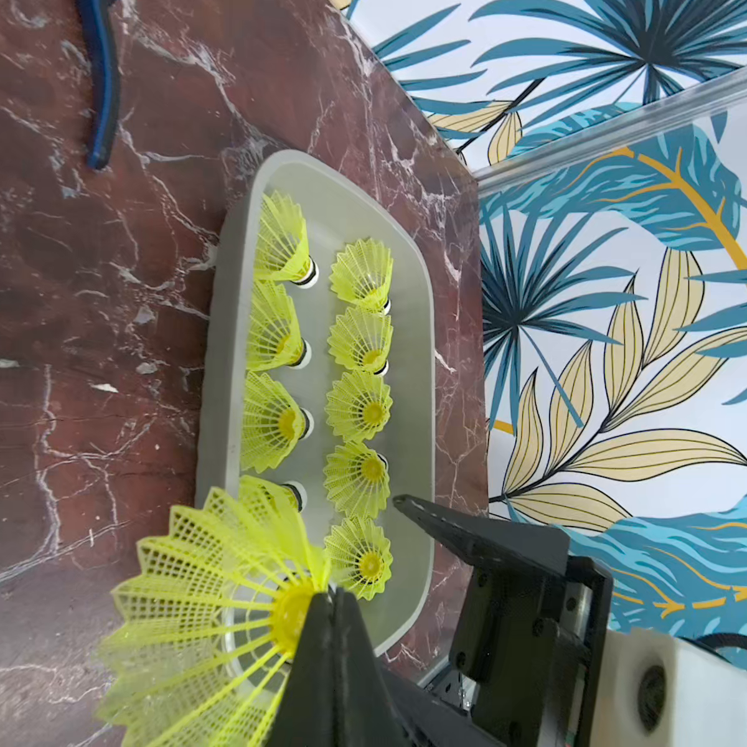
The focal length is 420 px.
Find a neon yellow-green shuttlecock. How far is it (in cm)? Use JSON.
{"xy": [355, 468], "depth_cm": 39.0}
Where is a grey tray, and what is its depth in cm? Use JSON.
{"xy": [342, 213], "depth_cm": 37.6}
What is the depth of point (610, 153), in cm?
70.4
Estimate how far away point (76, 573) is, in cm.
23.0
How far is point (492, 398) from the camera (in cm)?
78.8
